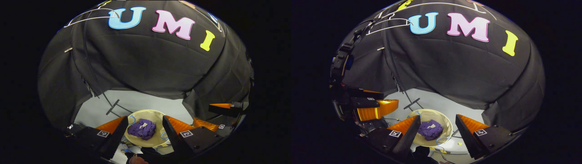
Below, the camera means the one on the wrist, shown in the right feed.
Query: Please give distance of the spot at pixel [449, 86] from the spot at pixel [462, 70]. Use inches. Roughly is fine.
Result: 11 inches.
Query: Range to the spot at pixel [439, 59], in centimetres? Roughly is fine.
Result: 65 centimetres.
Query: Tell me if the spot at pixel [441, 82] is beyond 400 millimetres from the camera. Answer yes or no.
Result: Yes.
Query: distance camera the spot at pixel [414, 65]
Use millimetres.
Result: 815 millimetres.
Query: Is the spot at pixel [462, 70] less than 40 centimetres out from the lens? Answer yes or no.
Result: No.
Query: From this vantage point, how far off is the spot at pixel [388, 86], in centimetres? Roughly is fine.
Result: 102 centimetres.
